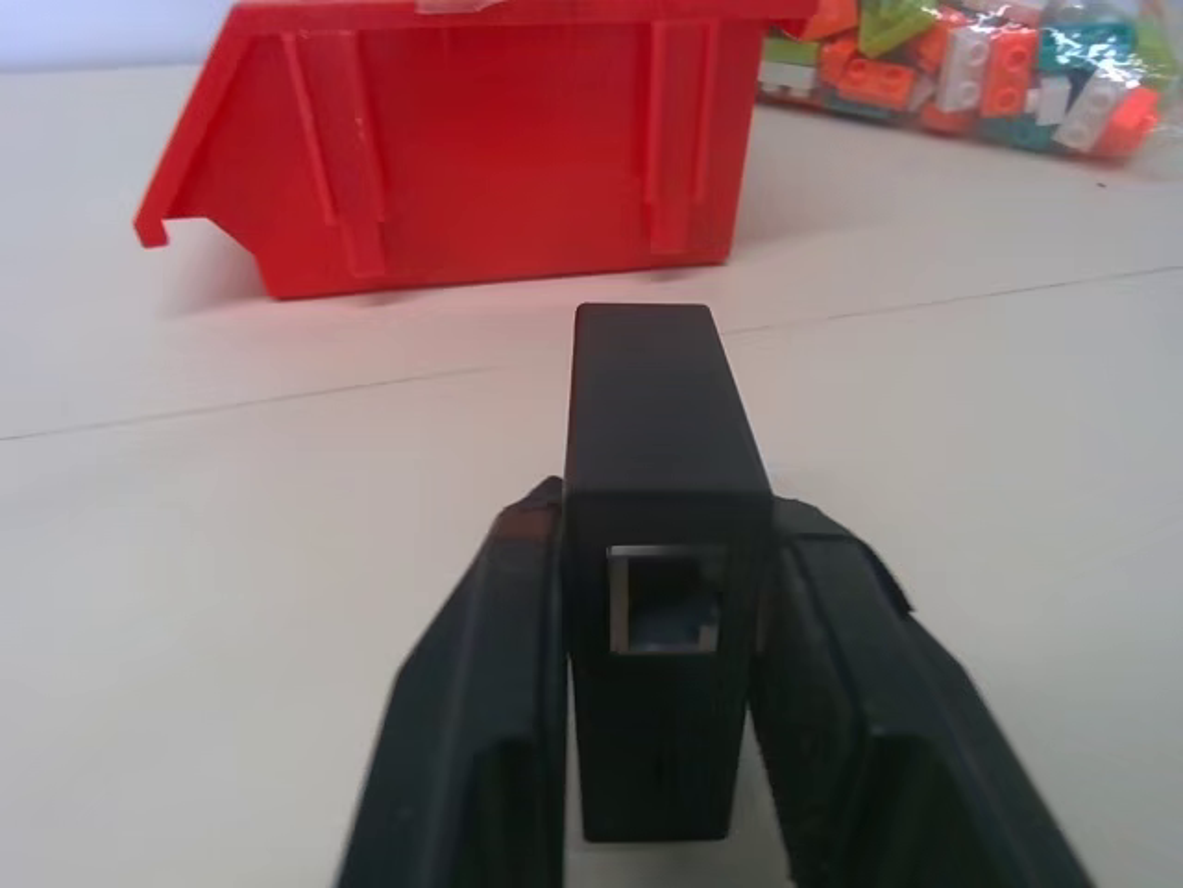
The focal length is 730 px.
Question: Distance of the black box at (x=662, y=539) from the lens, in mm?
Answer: It's roughly 72 mm from the lens.

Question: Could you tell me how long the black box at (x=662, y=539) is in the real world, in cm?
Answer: around 7.1 cm

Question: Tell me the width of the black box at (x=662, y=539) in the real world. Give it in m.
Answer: Looks like 0.021 m.

